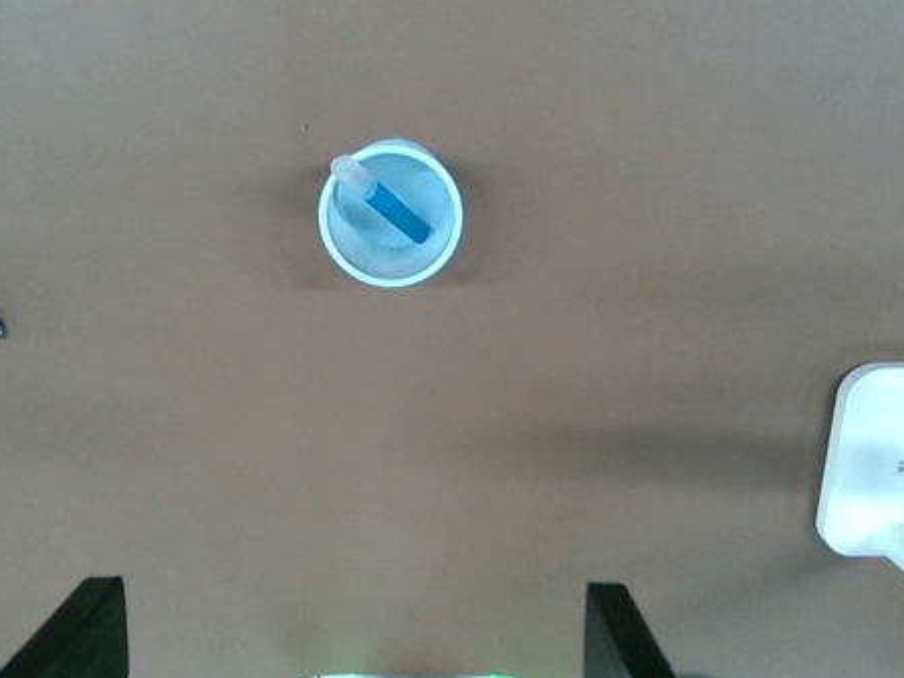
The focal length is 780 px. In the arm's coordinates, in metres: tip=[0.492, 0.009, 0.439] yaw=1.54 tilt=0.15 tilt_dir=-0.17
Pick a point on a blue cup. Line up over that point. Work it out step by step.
Blue cup: pixel (392, 216)
Going straight down, the gripper lands at: (404, 253)
Error right in the picture ~ -0.008 m
Error up in the picture ~ 0.026 m
Picture right, in the arm's axes = (cos(yaw), sin(yaw)) = (cos(1.54), sin(1.54)) = (0.031, 1.000)
Picture up, in the arm's axes = (-sin(yaw), cos(yaw)) = (-1.000, 0.031)
Move = error right * picture right + error up * picture up = -0.008 * (0.031, 1.000) + 0.026 * (-1.000, 0.031) = (-0.026, -0.007) m
New position = tip + move = (0.492, 0.009) + (-0.026, -0.007) = (0.466, 0.002) m
Length of the move = sqrt((-0.026)**2 + (-0.007)**2) = 0.027 m
Already lined up (within 0.02 m)? 0.027 >= 0.02, so no
